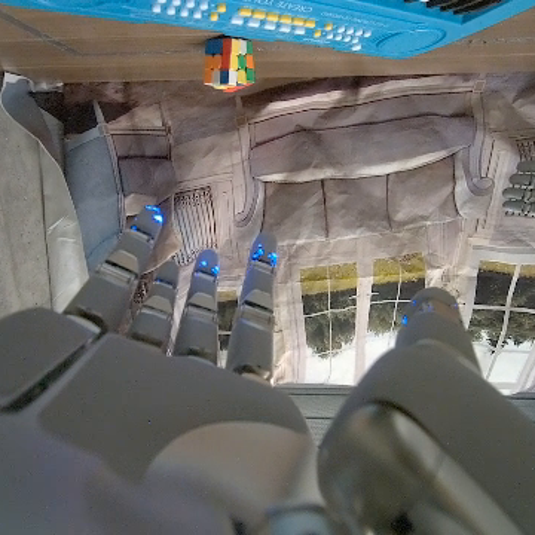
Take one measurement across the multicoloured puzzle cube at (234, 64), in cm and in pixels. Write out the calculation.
True span ≈ 7.3 cm
Opposite edges: (205, 64), (253, 64)
Apparent span = 253 - 205 = 48 px
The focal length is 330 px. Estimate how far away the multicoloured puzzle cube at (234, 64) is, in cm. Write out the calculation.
Distance = focal length × true span / apparent span = 330 × 7.3 / 48 = 50.2 cm
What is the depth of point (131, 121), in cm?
84.3
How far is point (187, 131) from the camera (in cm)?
81.4
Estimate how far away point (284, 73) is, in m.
0.745
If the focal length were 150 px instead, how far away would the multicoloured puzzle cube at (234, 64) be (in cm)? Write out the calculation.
Distance = focal length × true span / apparent span = 150 × 7.3 / 48 = 22.8 cm
